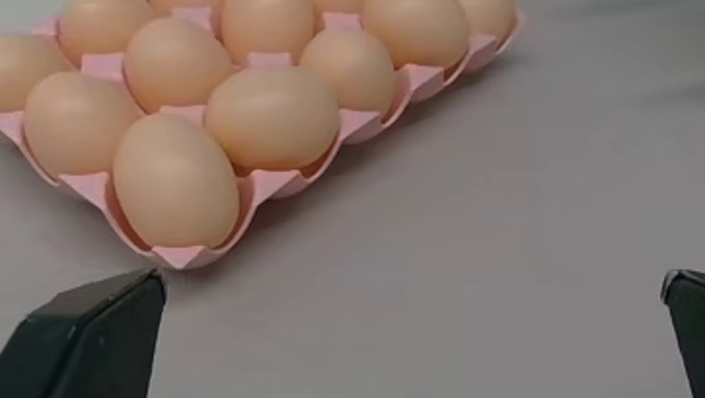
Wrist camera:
Does the egg at pixel <271, 116> fit in 0.1m of space side to side? True or false?
Answer:
True.
How far off is the egg at pixel <271, 116> from whoever took this picture? Round it. Answer in a sentence.
Answer:
Seen from the camera, the egg at pixel <271, 116> lies at a depth of 0.27m.
